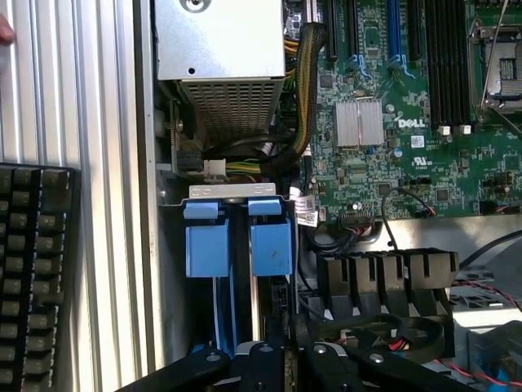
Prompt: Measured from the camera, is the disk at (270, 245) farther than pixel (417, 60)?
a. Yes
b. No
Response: b

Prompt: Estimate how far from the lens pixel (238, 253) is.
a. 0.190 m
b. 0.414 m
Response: a

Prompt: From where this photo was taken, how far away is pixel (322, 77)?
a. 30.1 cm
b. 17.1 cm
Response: a

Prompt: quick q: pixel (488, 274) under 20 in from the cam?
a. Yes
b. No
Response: a

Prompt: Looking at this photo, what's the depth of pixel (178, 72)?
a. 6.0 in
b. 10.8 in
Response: a

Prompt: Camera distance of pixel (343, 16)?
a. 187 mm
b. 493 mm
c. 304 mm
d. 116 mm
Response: c

